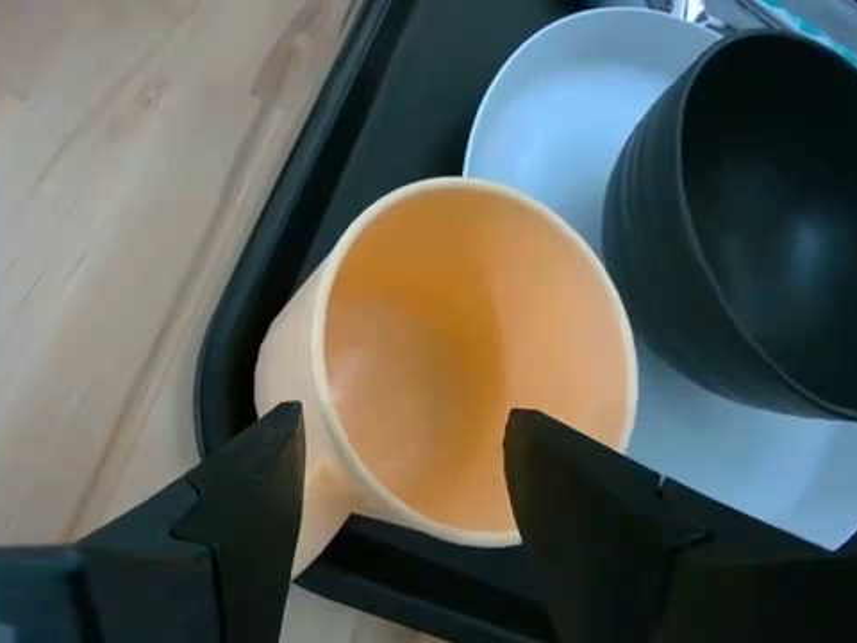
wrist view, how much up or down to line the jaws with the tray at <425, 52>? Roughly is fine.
3 inches up.

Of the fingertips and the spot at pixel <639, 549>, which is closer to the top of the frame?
The fingertips are closer to the top edge than the spot at pixel <639, 549>.

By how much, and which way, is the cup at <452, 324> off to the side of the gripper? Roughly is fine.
1 inch right.

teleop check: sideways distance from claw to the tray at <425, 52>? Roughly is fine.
1 inch right.

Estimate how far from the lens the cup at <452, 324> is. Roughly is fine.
Around 8 inches.

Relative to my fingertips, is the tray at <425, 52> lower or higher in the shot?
The tray at <425, 52> is higher in the shot.

